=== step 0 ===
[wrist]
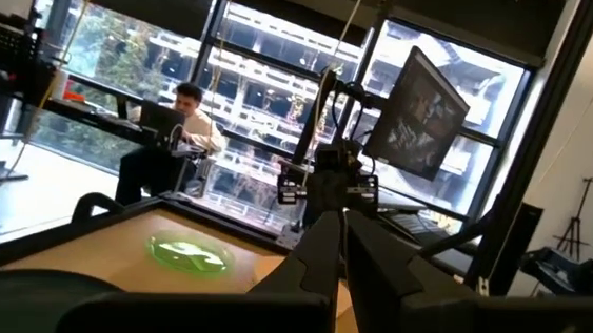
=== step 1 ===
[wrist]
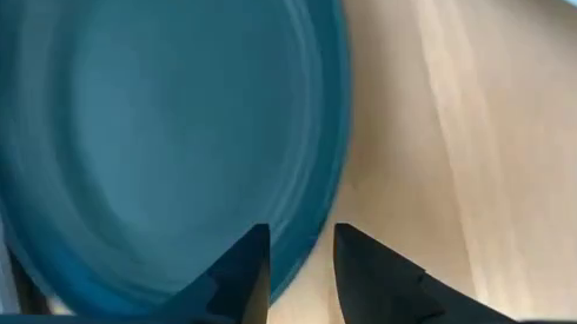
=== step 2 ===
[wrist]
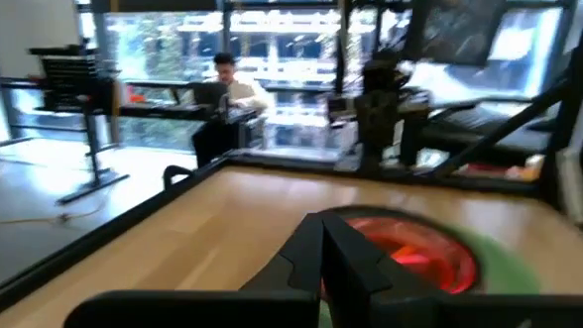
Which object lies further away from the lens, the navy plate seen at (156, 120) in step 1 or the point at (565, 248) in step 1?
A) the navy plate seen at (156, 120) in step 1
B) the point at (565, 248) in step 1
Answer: A) the navy plate seen at (156, 120) in step 1
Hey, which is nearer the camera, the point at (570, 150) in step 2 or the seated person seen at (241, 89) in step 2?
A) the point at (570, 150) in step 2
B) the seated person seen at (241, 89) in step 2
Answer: A) the point at (570, 150) in step 2
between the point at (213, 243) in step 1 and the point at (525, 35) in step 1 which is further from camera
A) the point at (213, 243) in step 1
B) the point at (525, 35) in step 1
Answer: A) the point at (213, 243) in step 1
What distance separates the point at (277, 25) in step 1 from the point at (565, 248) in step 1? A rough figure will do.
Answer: 0.1 metres.
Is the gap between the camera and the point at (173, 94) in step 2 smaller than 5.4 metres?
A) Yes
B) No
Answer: A) Yes
